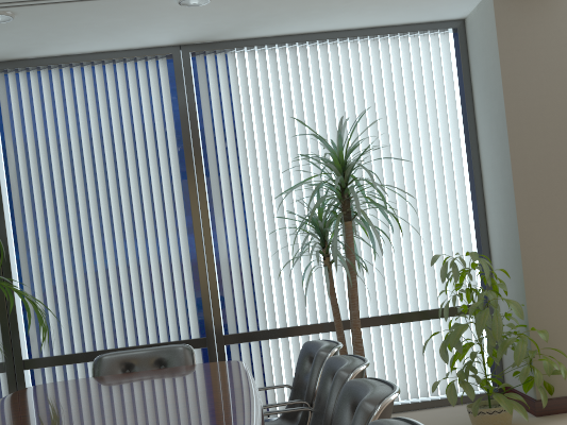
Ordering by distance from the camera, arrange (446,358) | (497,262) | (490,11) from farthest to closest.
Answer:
(497,262)
(490,11)
(446,358)

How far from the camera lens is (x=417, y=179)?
7504 millimetres

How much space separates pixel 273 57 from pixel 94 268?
2.16m

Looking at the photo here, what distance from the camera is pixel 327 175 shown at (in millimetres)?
6854

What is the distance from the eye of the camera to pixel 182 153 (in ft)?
24.6

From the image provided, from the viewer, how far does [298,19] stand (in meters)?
6.94

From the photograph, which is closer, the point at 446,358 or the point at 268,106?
the point at 446,358

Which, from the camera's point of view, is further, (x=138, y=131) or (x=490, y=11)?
(x=138, y=131)

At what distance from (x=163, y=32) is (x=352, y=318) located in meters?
2.47

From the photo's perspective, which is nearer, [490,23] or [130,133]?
[490,23]

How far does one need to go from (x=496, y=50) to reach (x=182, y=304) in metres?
3.05

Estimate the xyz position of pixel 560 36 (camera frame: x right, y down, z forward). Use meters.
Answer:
(1.96, -1.25, 6.61)

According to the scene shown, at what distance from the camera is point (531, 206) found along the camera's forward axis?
21.5ft

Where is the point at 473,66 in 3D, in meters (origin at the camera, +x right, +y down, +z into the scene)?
(1.49, -1.14, 7.31)

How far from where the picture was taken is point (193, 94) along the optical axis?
7350 mm

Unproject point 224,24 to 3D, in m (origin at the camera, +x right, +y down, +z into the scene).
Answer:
(-0.41, -1.34, 6.88)

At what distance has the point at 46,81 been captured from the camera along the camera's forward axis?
7.42 m

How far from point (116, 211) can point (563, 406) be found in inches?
144

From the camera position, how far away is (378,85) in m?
7.52

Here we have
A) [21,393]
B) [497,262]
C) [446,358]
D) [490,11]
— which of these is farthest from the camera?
[497,262]

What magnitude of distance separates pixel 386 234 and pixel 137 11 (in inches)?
102

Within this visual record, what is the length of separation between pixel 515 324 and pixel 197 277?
8.18 feet

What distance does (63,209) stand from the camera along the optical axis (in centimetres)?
737
